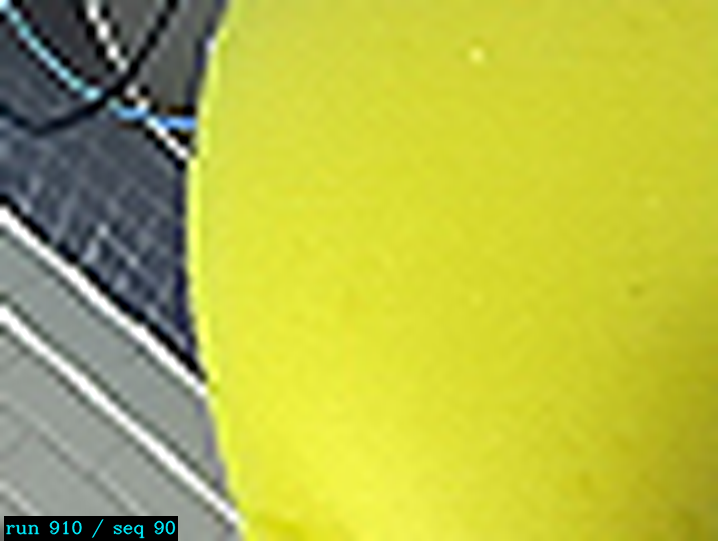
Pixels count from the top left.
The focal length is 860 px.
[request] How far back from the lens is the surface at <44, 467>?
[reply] About 1.18m.
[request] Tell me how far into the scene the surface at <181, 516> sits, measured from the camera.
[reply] About 1.22m.
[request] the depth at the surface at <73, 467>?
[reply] About 1.20m.
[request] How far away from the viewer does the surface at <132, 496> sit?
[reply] About 1.21m.
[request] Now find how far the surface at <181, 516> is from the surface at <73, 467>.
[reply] About 0.16m.
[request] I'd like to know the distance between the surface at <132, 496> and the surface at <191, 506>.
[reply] About 0.08m.
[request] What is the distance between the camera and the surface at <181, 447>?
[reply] About 1.29m.
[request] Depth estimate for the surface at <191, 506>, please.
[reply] About 1.23m.
